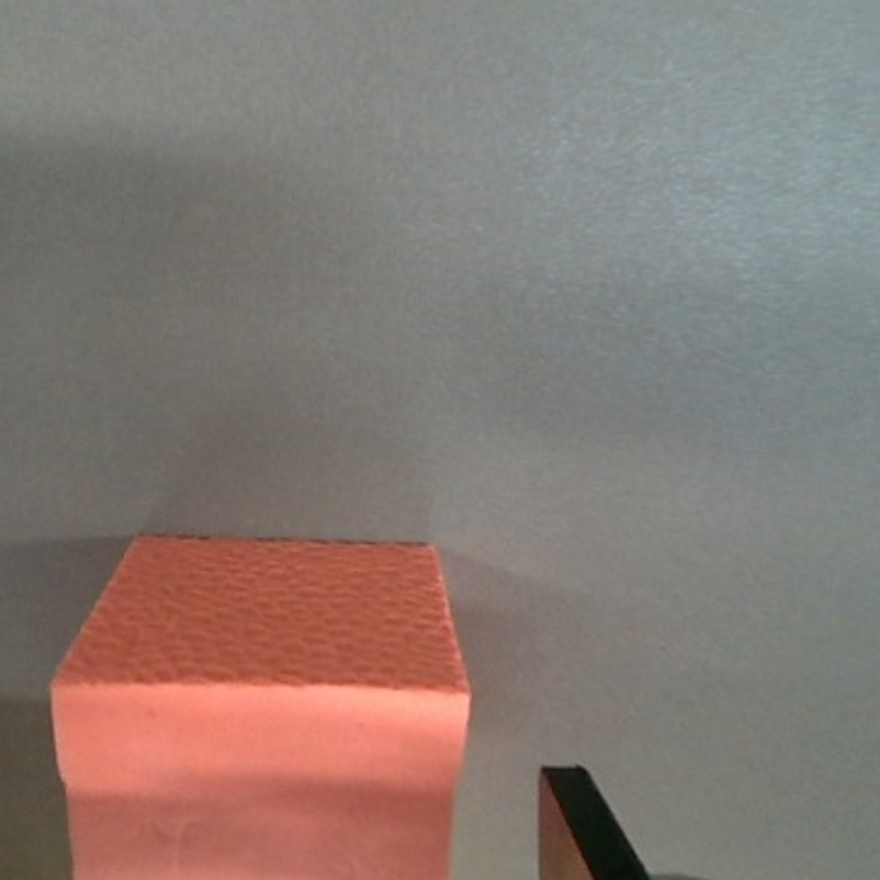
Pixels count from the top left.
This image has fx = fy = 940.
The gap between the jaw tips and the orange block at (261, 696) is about 1.8 in.
